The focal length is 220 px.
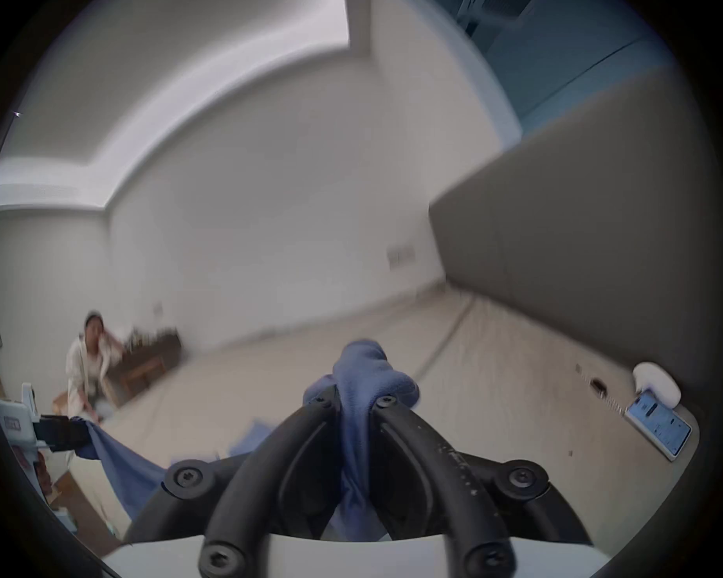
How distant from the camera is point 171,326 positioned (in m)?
1.550

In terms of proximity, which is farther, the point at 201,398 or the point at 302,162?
the point at 302,162

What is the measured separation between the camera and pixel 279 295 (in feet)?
4.840

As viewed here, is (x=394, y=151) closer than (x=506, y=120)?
No

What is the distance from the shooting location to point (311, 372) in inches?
29.65

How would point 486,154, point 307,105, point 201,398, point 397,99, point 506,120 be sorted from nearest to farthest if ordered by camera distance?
point 506,120
point 486,154
point 201,398
point 397,99
point 307,105

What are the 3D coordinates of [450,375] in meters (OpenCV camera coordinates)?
(0.221, 0.215, 0.497)

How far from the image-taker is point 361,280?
1.446 metres

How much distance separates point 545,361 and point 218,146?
224.4cm

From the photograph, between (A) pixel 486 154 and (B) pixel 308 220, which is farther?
(B) pixel 308 220

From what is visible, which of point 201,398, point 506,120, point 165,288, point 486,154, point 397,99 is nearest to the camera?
point 506,120

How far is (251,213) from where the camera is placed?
1.392 meters

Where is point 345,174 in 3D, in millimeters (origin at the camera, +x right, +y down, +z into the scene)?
(-104, -750, 1336)

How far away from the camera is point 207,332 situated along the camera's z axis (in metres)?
1.539

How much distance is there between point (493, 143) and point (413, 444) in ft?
2.732

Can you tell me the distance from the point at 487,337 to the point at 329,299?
1.059 meters

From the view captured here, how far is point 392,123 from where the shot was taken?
4.121 feet

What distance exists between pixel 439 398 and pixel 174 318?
2161 mm

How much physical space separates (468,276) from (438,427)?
82.3 centimetres

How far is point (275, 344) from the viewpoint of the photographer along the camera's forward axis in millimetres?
1232

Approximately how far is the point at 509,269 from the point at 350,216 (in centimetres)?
102.2

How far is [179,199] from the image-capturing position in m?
1.377

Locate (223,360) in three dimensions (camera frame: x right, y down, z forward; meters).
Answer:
(-0.869, 0.448, 1.184)
